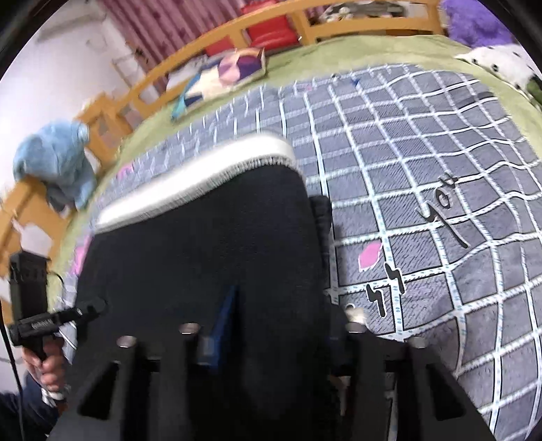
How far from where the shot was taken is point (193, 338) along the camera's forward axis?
7.1 centimetres

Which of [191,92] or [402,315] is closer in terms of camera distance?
[402,315]

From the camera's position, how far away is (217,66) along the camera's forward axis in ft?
1.92

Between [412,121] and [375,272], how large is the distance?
0.19 metres

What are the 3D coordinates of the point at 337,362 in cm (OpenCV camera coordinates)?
(2.4, 5.0, 6.2)

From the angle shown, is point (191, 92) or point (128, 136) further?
point (128, 136)

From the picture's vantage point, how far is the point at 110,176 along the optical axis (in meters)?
0.72

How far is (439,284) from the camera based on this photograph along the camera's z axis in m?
0.10

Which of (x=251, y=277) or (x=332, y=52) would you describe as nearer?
(x=251, y=277)

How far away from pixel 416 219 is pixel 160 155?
47.9 centimetres

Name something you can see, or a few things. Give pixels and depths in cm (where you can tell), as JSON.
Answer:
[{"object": "blue plush", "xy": [55, 158]}, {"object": "wooden rail", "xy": [188, 51]}, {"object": "green sheet", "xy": [373, 53]}, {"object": "patchwork pillow", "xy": [223, 76], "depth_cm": 56.3}]

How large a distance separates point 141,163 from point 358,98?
0.55 metres

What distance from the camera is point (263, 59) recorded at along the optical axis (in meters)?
0.58

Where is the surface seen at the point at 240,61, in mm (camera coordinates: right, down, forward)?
(-100, -519, 554)

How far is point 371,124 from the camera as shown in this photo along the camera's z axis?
217 mm

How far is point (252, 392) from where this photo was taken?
0.233 ft

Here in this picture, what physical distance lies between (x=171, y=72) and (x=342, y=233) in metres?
2.32

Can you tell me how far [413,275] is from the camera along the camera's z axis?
11.5 centimetres
